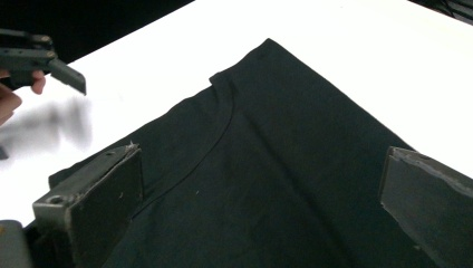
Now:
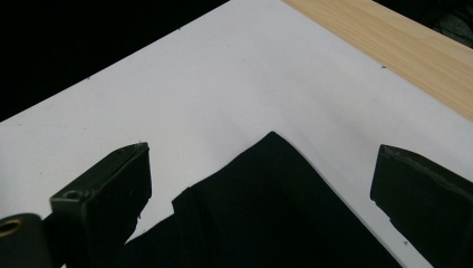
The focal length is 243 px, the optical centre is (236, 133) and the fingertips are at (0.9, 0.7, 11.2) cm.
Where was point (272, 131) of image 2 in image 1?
[269, 38]
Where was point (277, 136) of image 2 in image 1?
[273, 43]
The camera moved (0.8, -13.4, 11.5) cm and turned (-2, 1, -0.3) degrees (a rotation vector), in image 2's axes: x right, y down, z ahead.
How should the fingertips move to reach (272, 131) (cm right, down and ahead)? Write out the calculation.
Match in image 1: (269, 38)
Lens distortion: small
With the camera's turn undone = (269, 38) rotated by (2, -1, 0.3) degrees = (266, 28)
Parallax in y = 28 - 131 = -103 px
Pixels from centre = 28 - 133 = -105 px
Depth = (focal length * move down - pixels from centre * move ahead) / parallax = (243 * (-13.4) - (-105) * 11.5) / (-103) = (-3256.2 - (-1207.5)) / (-103) = -2048.7 / (-103) = 19.9 cm
Right of the camera = (x - centre x) * depth / focal length = (272 - 236) * 19.9 / 243 = 2.9 cm
Down from the camera = (y - centre y) * depth / focal length = (131 - 133) * 19.9 / 243 = -0.2 cm
From the fingertips = (right, down, depth) - fingertips = (2.9, -0.2, 19.9) - (0.9, 0.7, 11.2) = (2.0, -0.9, 8.7) cm
Between the fingers? no
